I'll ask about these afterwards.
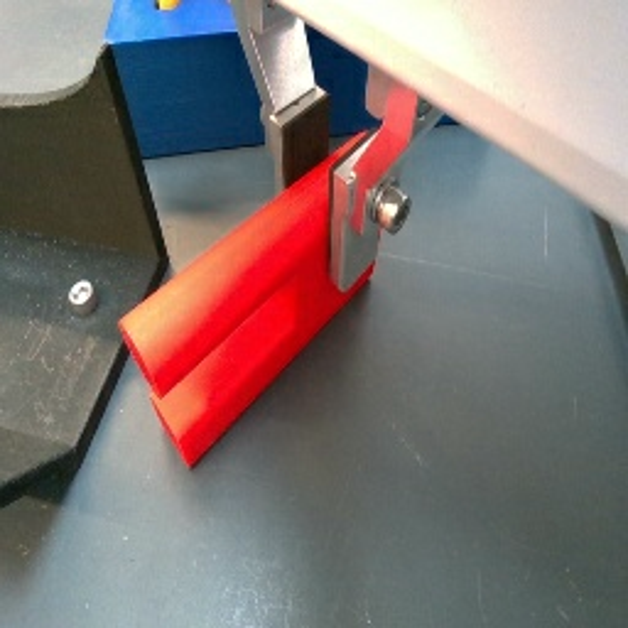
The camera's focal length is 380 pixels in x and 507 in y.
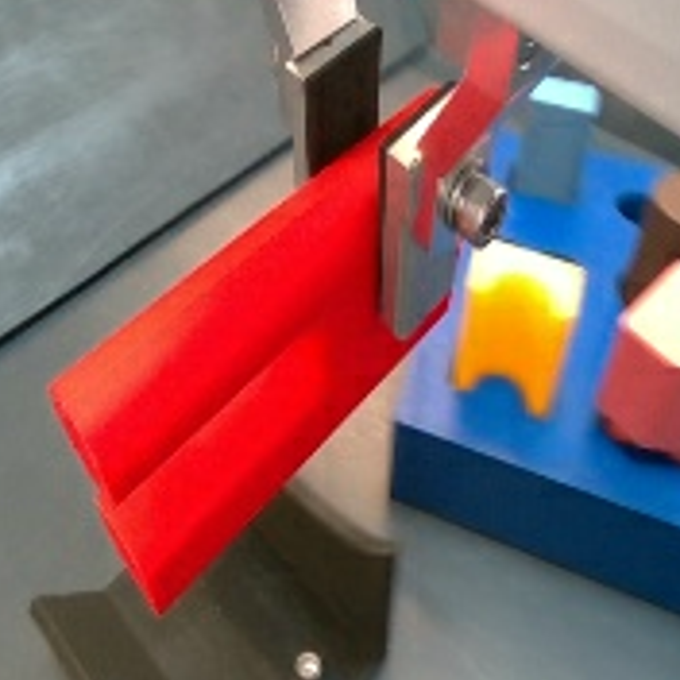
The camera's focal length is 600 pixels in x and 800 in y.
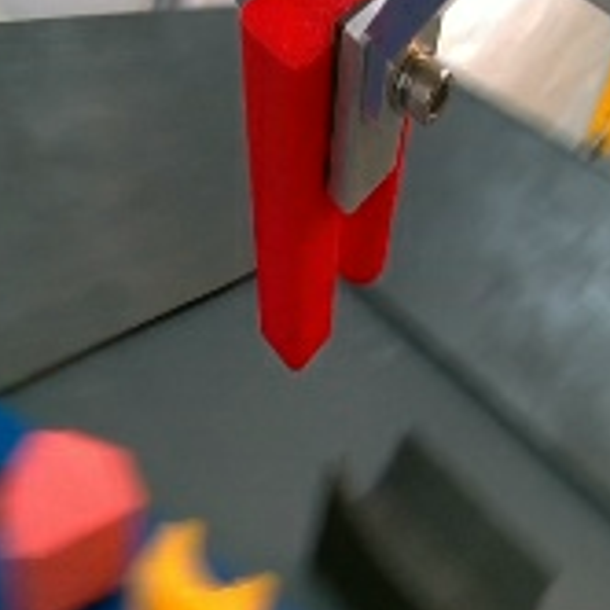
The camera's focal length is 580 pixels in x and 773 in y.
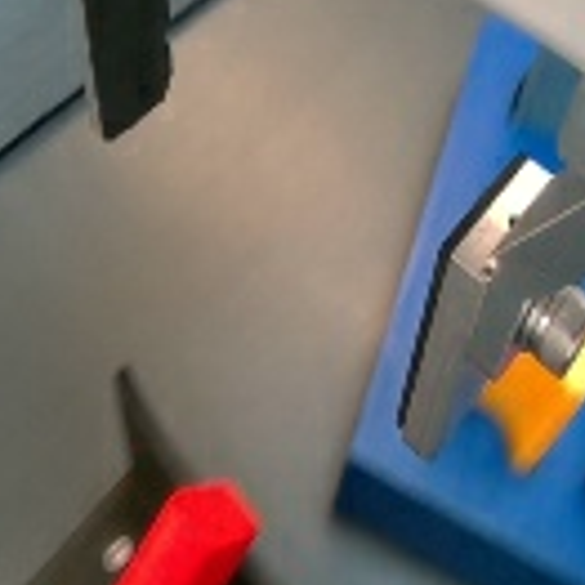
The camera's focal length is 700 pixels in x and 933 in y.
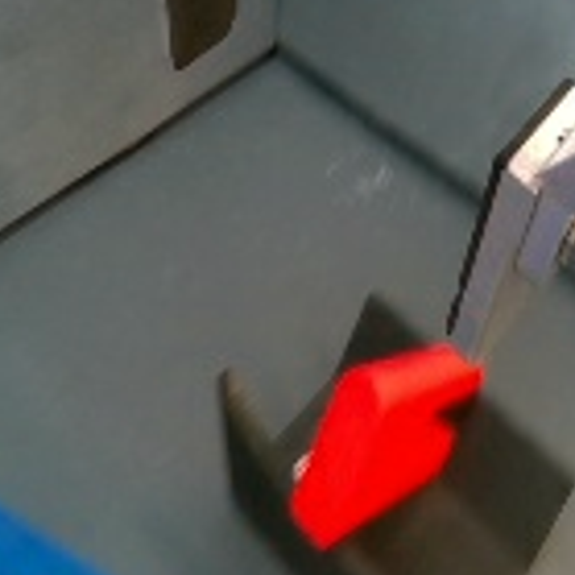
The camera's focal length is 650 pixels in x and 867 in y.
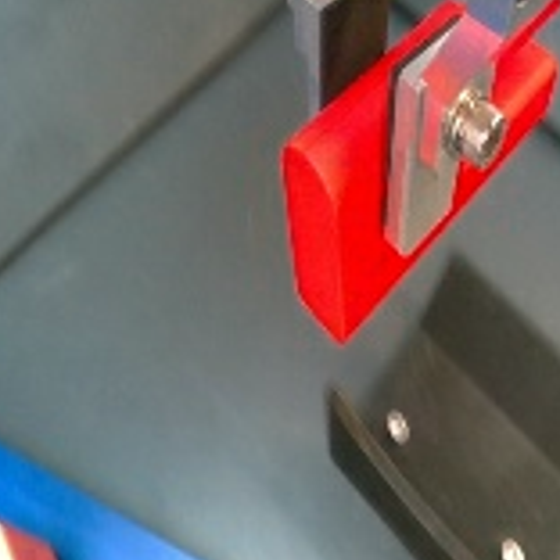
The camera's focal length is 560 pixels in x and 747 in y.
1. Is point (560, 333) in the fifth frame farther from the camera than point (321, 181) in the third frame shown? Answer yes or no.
Yes
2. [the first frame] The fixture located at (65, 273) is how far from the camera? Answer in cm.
16.8 centimeters
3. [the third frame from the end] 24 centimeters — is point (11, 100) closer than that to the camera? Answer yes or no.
No
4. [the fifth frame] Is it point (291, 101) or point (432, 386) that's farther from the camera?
Point (291, 101)
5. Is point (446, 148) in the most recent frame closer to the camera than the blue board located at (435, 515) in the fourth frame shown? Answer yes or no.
Yes
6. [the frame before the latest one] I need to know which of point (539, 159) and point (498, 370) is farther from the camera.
Point (498, 370)
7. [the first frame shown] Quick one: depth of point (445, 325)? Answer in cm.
16.6 centimeters
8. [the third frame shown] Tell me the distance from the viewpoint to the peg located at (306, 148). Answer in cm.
13.2 centimeters
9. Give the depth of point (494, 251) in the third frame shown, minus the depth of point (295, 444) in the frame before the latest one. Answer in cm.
23.0 centimeters
